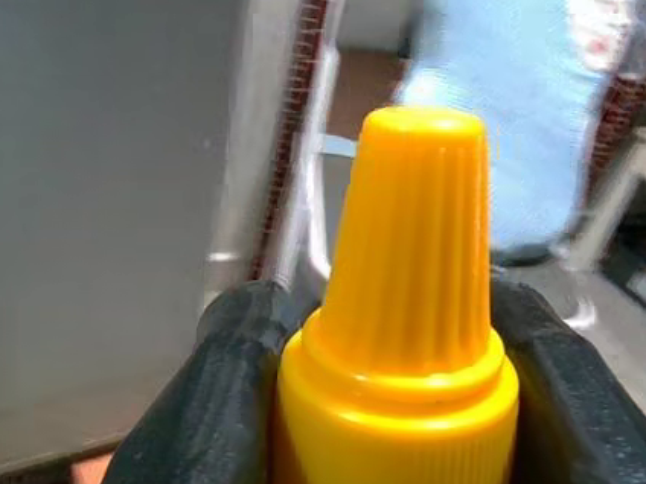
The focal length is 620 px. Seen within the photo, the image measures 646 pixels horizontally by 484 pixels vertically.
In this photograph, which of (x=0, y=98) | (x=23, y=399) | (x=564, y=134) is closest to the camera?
(x=0, y=98)

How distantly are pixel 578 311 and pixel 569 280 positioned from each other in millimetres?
60

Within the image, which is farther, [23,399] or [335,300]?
[23,399]

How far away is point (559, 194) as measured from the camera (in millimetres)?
820

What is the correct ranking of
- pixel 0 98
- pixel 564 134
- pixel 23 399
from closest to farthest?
1. pixel 0 98
2. pixel 23 399
3. pixel 564 134

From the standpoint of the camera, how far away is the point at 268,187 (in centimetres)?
114.9

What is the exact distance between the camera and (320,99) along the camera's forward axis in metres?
0.837

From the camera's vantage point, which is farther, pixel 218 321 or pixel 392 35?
pixel 392 35

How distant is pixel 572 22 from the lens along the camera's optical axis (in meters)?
0.815

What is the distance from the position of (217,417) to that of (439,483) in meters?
0.025

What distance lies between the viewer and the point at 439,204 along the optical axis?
6.2 centimetres

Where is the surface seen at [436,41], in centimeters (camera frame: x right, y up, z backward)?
(14.6, 25.8, -80.1)

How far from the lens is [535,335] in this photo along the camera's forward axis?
0.248 feet

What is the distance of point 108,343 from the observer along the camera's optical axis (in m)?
0.590

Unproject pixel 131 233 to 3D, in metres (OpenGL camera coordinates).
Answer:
(-0.165, 0.007, -0.526)

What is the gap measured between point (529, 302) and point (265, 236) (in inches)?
44.25

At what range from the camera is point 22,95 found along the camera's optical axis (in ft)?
1.370

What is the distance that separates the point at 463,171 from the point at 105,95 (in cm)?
43.1

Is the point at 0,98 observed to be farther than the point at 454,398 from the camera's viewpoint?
Yes

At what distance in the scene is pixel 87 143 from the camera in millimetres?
460

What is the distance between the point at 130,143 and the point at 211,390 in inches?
17.54

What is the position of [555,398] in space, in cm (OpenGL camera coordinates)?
(2.5, -1.7, -6.5)

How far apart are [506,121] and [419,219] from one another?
79.4cm
